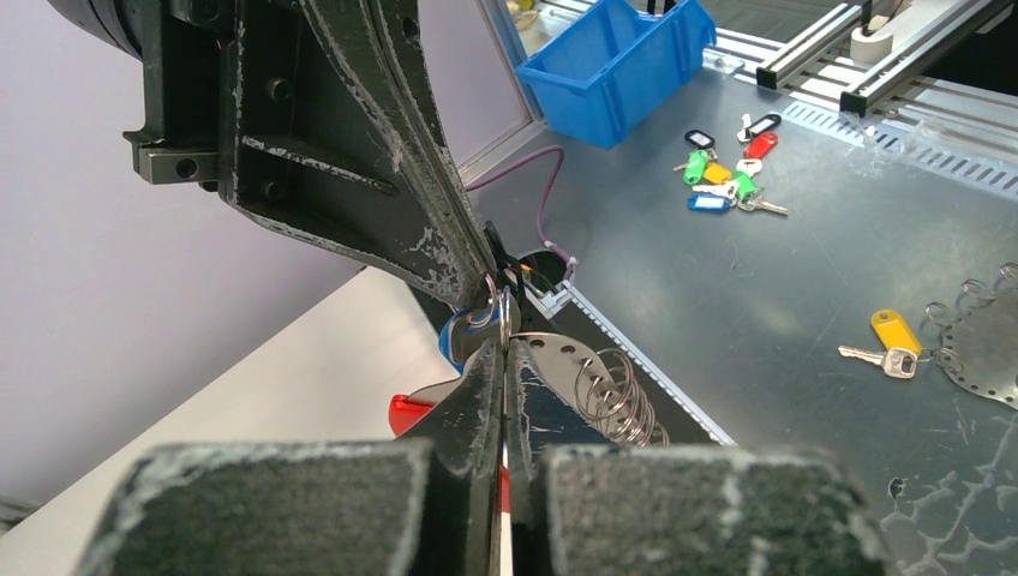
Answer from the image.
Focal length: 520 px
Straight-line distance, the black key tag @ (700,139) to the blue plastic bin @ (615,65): 14.3 cm.
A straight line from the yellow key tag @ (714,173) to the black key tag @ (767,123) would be 10.2 cm long.
